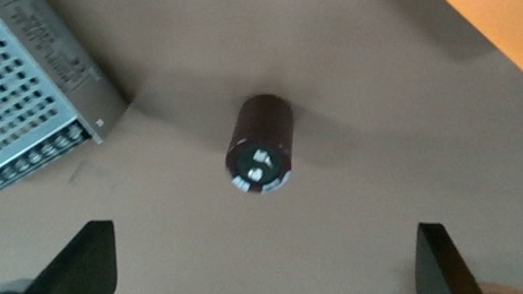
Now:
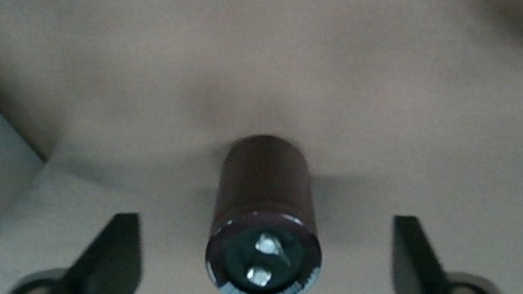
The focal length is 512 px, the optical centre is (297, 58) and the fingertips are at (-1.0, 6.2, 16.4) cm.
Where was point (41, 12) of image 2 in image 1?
[131, 13]
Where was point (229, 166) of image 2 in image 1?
[242, 111]
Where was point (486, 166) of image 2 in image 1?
[411, 121]
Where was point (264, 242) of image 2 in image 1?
[259, 154]
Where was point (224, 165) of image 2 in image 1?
[240, 110]
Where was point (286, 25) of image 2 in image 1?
[281, 25]
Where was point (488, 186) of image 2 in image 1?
[412, 135]
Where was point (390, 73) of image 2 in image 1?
[348, 58]
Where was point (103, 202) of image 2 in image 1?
[163, 130]
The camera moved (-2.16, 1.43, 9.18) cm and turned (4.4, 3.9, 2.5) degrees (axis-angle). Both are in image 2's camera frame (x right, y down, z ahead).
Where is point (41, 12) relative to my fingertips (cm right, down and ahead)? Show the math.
Match in image 1: (131, 13)
Lens distortion: small
With the camera's turn undone = (131, 13) rotated by (-4.4, -3.9, -2.5) degrees = (91, 60)
Disparity in x = 91 - 41 = 50 px
Pixels from centre = 91 - 297 = -206 px
Depth = (focal length * move right - pixels from centre * move ahead) / disparity = (512 * (-2.16) - (-206) * 9.18) / 50 = (-1105.92 - (-1891.08)) / 50 = 785.16 / 50 = 15.7 cm
Right of the camera = (x - centre x) * depth / focal length = (41 - 297) * 15.7 / 512 = -7.8 cm
Down from the camera = (y - centre y) * depth / focal length = (12 - 58) * 15.7 / 512 = -1.4 cm
Offset = (right, down, depth) - fingertips = (-7.8, -1.4, 15.7) - (-1.0, 6.2, 16.4) = (-6.8, -7.6, -0.7) cm
Between the fingers? no
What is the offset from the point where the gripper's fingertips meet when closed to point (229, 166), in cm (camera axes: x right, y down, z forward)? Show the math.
Match in image 1: (242, 111)
Lens distortion: small
With the camera's turn undone = (242, 111) rotated by (-4.4, -3.9, -2.5) degrees = (209, 155)
Disparity in x = 209 - 229 = -20 px
Pixels from centre = 209 - 297 = -88 px
Depth = (focal length * move right - pixels from centre * move ahead) / disparity = (512 * (-2.16) - (-88) * 9.18) / (-20) = (-1105.92 - (-807.84)) / (-20) = -298.08 / (-20) = 14.9 cm
Right of the camera = (x - centre x) * depth / focal length = (229 - 297) * 14.9 / 512 = -2.0 cm
Down from the camera = (y - centre y) * depth / focal length = (166 - 58) * 14.9 / 512 = 3.1 cm
Offset = (right, down, depth) - fingertips = (-2.0, 3.1, 14.9) - (-1.0, 6.2, 16.4) = (-1.0, -3.1, -1.5) cm
Between the fingers? no
